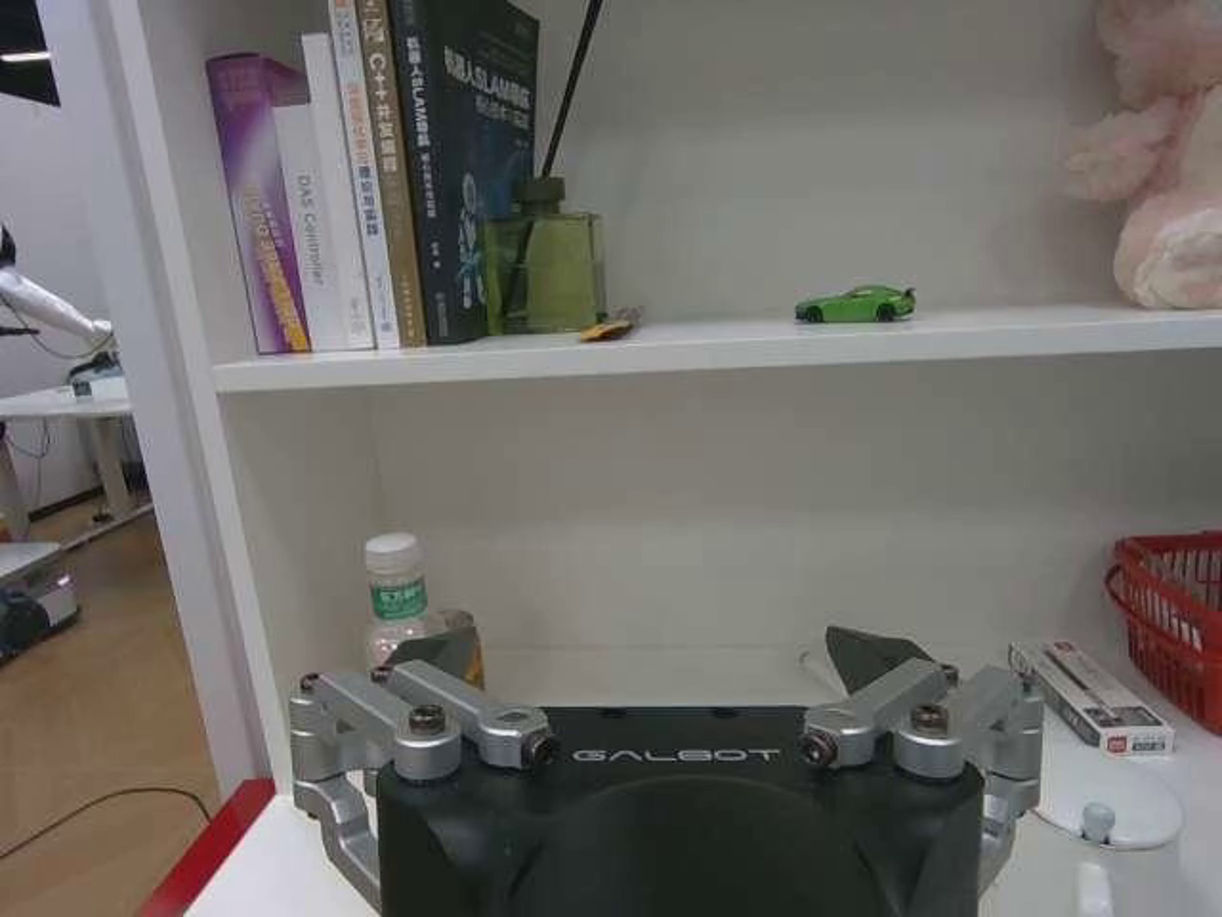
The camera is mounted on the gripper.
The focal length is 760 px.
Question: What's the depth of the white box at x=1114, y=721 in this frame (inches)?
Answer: 23.4 in

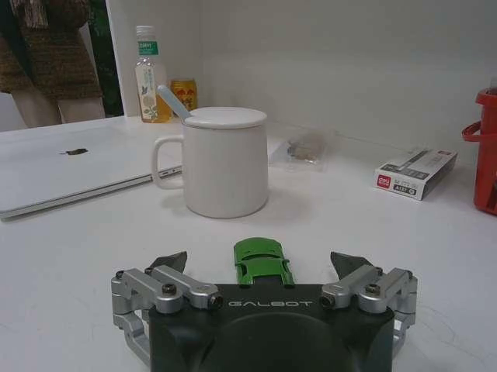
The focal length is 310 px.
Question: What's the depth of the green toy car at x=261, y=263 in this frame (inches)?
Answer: 7.9 in

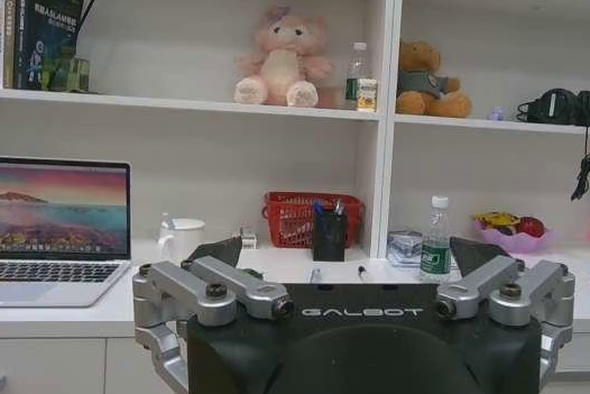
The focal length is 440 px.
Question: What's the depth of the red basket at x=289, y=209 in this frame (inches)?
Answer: 41.8 in

